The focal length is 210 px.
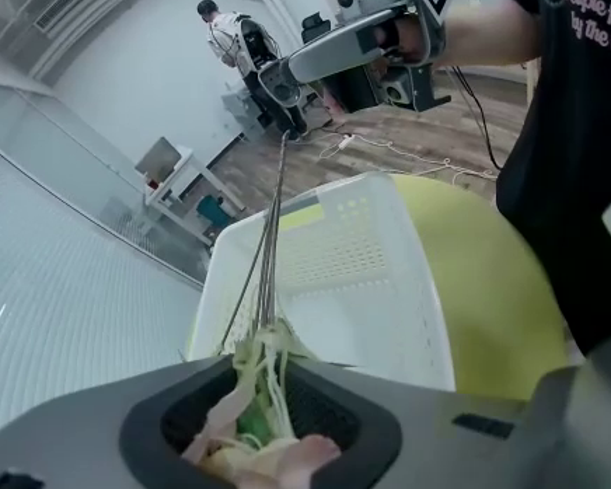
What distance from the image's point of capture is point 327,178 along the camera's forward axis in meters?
1.796

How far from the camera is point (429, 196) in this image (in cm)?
44.2

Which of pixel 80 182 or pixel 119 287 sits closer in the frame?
pixel 119 287

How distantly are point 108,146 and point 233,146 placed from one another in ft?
6.526

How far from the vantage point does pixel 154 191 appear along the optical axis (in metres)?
1.473

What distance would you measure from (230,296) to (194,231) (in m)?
1.852

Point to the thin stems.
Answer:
[268,252]

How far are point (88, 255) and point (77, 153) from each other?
48.93 inches

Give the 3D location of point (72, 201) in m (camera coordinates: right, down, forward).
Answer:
(-1.136, -0.245, 0.648)

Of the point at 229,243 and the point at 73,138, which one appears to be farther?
the point at 73,138

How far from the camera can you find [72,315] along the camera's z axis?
35.3cm

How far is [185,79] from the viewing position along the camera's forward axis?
237.7 cm

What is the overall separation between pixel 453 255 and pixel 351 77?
1.085 ft

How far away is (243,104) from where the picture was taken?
2657 millimetres

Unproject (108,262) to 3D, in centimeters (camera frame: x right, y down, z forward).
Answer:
(-83.3, 7.1, 65.7)

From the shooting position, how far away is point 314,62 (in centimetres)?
13.6

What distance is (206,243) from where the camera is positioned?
79.47 inches

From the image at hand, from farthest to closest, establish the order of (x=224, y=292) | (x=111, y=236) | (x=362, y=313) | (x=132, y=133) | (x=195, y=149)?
(x=195, y=149)
(x=132, y=133)
(x=111, y=236)
(x=362, y=313)
(x=224, y=292)
